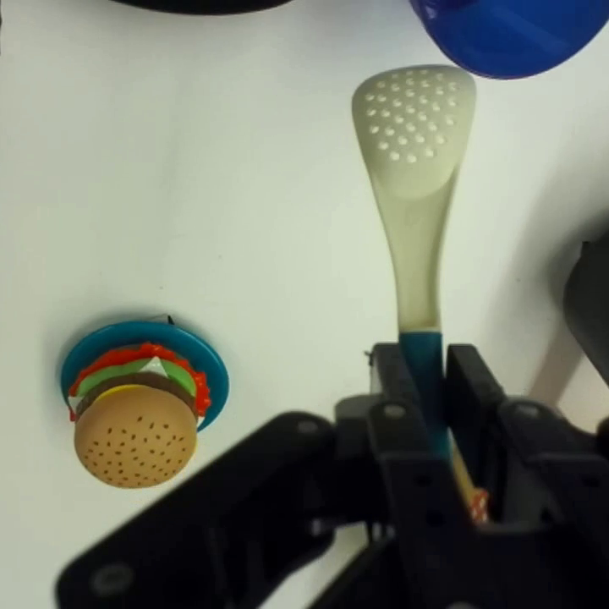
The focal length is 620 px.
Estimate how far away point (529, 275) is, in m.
0.39
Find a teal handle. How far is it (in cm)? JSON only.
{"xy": [423, 343], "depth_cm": 16.9}
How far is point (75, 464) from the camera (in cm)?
42.9
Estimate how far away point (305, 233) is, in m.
0.35
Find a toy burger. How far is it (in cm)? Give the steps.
Position in the image: (145, 379)
Opposite edges: (130, 321), (167, 479)
Apparent size = √((167 − 130)² + (479 − 321)²) = 162 px
Real size ≈ 9.3 cm
Depth = focal length × real size / apparent size = 620 × 9.3 / 162 = 35.6 cm
